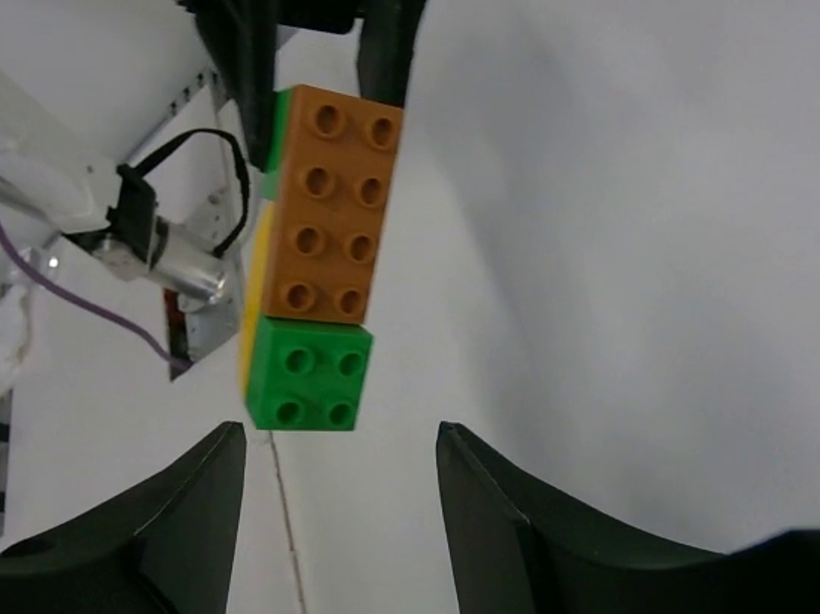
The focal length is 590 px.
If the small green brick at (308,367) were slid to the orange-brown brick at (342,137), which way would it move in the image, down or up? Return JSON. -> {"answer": "up"}
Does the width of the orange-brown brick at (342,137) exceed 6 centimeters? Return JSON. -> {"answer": false}
